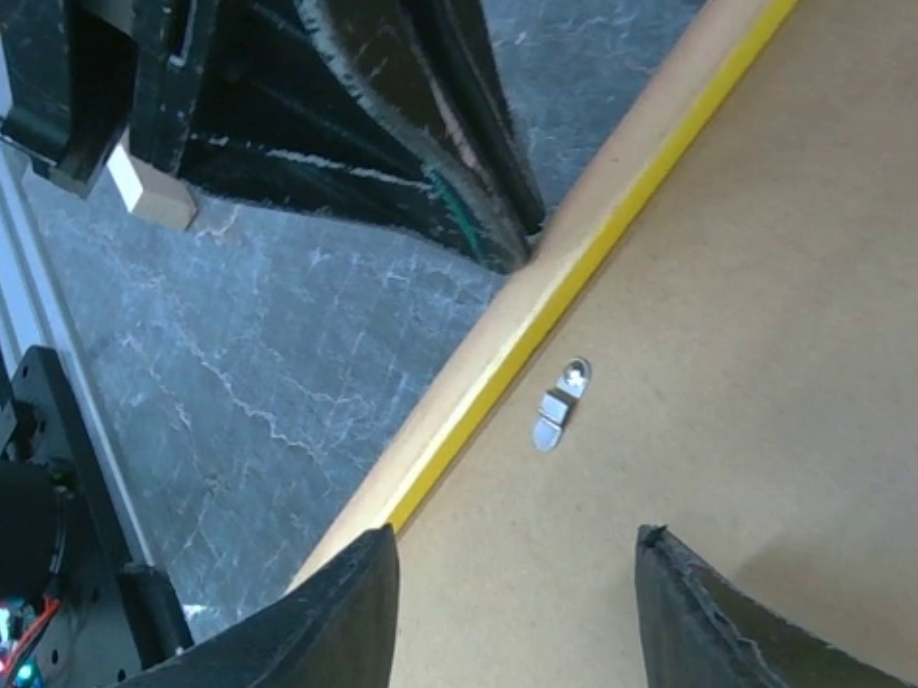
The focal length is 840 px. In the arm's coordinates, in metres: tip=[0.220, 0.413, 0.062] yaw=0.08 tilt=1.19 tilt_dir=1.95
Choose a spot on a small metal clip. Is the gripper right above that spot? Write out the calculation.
Small metal clip: pixel (560, 399)
Going straight down, the gripper lands at: (636, 560)
Error right in the image ~ -0.019 m
Error up in the image ~ 0.039 m
Image right, in the arm's axes = (cos(yaw), sin(yaw)) = (cos(0.08), sin(0.08)) = (0.997, 0.080)
Image up, in the arm's axes = (-sin(yaw), cos(yaw)) = (-0.080, 0.997)
Move = error right * image right + error up * image up = -0.019 * (0.997, 0.080) + 0.039 * (-0.080, 0.997) = (-0.022, 0.037) m
Target = tip + move = (0.220, 0.413) + (-0.022, 0.037) = (0.198, 0.450) m
Length of the move = sqrt((-0.022)**2 + 0.037**2) = 0.043 m
Lined up (within 0.02 m)? 0.043 >= 0.02, so no
